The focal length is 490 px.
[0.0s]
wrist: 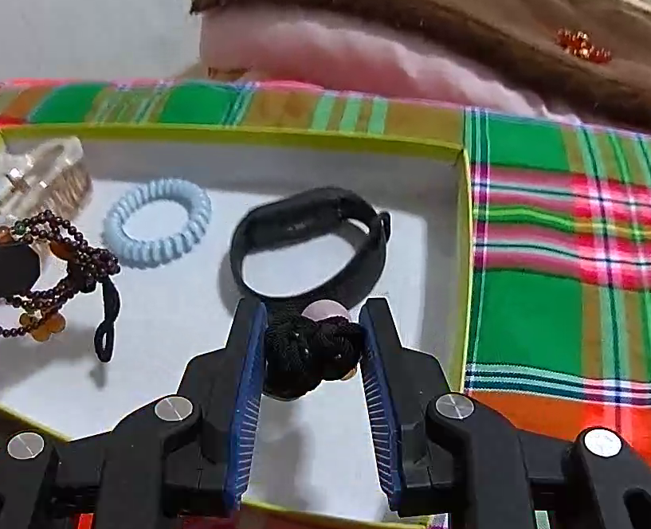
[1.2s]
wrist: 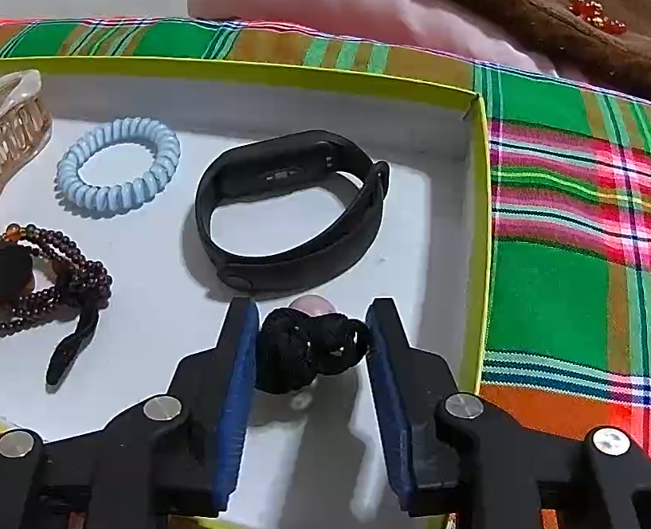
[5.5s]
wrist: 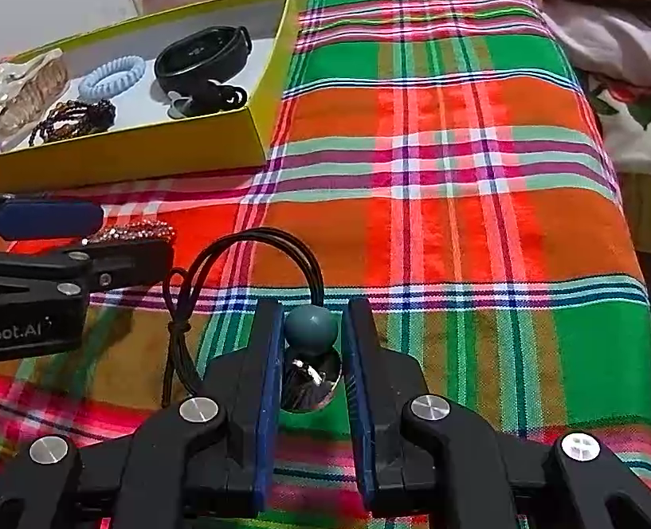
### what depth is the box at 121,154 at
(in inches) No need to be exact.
9 inches

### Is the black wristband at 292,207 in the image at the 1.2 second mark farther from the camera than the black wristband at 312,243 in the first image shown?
nope

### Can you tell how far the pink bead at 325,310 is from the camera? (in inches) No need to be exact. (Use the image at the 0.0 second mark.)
5 inches

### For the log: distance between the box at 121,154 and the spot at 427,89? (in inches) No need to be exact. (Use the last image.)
6 inches

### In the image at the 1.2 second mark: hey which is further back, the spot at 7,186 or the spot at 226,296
the spot at 7,186

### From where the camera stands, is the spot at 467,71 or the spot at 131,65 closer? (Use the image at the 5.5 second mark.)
the spot at 467,71

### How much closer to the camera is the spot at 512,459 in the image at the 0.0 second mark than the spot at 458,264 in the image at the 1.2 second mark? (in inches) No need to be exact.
3 inches

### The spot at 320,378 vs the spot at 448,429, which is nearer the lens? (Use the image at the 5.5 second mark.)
the spot at 448,429

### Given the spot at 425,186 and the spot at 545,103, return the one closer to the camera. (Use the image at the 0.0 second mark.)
the spot at 425,186

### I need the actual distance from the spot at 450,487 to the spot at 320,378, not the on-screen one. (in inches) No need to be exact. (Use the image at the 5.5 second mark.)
2 inches

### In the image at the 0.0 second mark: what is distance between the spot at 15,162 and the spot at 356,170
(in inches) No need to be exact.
7 inches

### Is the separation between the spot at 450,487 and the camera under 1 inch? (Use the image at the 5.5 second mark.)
nope

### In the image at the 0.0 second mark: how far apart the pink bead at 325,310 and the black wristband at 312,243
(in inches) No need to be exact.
3 inches

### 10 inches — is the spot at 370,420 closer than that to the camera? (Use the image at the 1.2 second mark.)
yep

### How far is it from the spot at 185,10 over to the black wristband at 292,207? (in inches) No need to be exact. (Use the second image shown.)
43 inches

